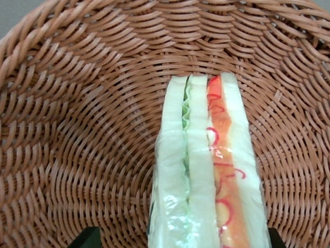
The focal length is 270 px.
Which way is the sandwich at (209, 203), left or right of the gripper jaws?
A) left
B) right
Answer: B) right
